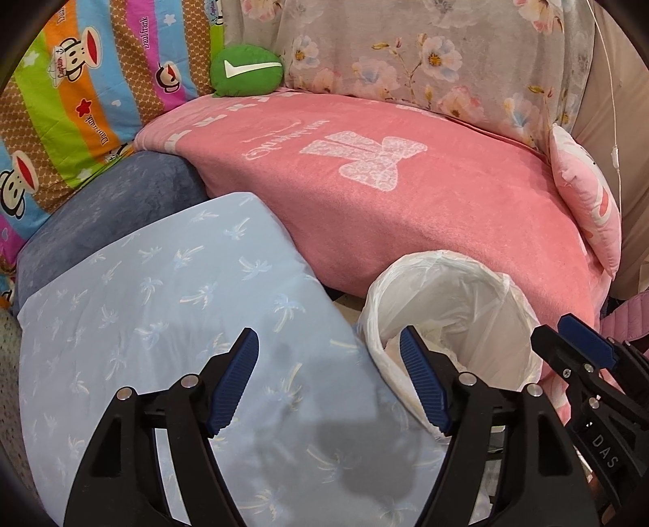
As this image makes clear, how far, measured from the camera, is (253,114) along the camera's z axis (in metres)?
0.674

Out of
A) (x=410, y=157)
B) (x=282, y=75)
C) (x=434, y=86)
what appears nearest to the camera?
(x=410, y=157)

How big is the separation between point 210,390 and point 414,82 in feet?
3.366

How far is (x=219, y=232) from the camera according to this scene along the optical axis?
383mm

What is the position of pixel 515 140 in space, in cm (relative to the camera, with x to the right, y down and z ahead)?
(67.5, -45.3, 63.3)

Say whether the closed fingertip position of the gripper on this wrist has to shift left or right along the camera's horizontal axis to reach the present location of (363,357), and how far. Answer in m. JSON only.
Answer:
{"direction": "right", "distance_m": 0.036}

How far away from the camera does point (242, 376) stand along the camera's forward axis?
0.092m

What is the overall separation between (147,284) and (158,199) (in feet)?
1.370

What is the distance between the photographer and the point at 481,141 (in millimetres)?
615

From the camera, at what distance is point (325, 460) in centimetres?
18.4

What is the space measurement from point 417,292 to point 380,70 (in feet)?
2.845

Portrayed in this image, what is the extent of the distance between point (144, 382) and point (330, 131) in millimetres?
632

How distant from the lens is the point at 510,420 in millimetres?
58

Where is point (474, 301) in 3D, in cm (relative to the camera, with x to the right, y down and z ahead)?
(23.8, 6.0, 35.9)

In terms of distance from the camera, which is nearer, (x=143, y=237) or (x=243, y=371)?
(x=243, y=371)

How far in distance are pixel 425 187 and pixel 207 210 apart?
407mm

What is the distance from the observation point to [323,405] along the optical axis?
0.221 meters

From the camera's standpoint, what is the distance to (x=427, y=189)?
0.412m

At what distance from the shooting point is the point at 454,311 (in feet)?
1.312

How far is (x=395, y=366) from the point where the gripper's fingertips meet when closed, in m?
0.138

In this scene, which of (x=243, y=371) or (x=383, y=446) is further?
(x=383, y=446)

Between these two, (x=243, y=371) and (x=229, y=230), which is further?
(x=229, y=230)

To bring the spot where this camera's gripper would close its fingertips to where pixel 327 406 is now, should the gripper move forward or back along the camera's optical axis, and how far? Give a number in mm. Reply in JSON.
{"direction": "forward", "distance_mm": 90}

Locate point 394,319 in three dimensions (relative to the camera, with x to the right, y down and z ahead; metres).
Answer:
(0.113, 0.095, 0.420)

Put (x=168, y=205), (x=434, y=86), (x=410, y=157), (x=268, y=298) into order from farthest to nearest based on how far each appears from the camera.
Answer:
(x=434, y=86)
(x=168, y=205)
(x=410, y=157)
(x=268, y=298)

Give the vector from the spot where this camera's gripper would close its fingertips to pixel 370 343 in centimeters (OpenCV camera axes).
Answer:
(4.2, 4.7, 11.8)

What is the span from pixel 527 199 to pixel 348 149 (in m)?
0.425
